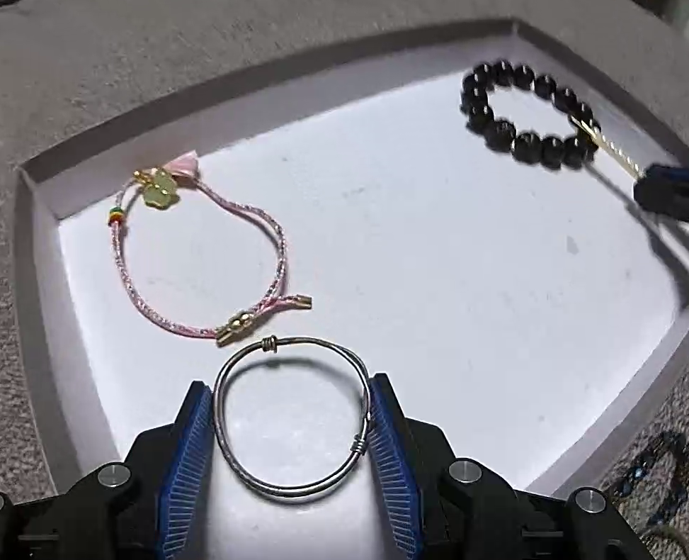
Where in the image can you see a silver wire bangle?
(291, 482)

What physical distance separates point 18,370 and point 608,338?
8.89 inches

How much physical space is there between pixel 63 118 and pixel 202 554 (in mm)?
243

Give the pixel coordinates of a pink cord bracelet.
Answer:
[206,247]

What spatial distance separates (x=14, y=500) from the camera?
10.0cm

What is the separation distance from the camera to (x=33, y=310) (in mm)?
108

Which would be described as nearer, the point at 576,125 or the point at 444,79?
the point at 576,125

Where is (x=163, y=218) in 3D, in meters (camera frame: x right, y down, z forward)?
(-0.073, -0.025, 0.165)

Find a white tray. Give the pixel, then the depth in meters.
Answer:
[433,239], 0.167 meters

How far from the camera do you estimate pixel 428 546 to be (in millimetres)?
63

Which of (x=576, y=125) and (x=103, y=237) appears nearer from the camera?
(x=103, y=237)

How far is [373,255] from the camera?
0.162 m

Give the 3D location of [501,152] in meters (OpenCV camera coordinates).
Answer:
(0.079, -0.062, 0.200)

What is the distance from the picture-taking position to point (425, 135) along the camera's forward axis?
0.202m

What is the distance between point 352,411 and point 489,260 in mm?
80

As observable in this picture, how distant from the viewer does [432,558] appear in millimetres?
63

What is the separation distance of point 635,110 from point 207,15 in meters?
0.307

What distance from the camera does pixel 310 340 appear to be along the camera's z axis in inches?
5.36

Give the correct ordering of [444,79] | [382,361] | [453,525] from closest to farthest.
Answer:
1. [453,525]
2. [382,361]
3. [444,79]

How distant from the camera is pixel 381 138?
0.654 ft
